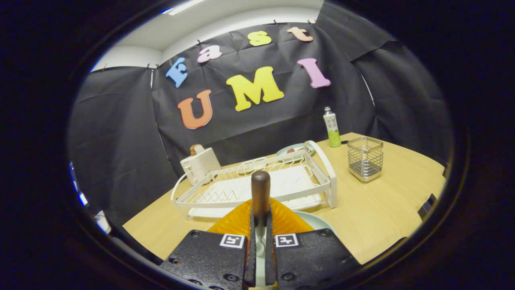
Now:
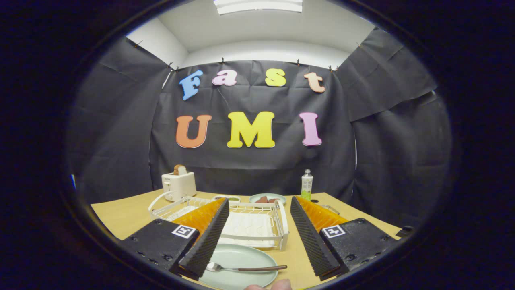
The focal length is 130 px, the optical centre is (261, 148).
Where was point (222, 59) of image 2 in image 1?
[198, 41]
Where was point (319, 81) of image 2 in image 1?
[304, 32]
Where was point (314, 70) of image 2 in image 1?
[294, 25]
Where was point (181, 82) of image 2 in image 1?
[167, 74]
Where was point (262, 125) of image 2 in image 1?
[264, 80]
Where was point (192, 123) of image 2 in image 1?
[194, 103]
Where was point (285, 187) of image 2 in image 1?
[310, 133]
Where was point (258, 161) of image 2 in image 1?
[273, 115]
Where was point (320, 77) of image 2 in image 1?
[303, 29]
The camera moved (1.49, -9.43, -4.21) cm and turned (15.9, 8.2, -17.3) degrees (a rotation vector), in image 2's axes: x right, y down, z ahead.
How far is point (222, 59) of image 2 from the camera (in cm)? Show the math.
In image 1: (198, 41)
Lens distortion: too large to triangulate
Depth ≈ 96.4 cm
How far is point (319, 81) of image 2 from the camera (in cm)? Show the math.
In image 1: (304, 32)
Lens distortion: too large to triangulate
Depth ≈ 102.2 cm
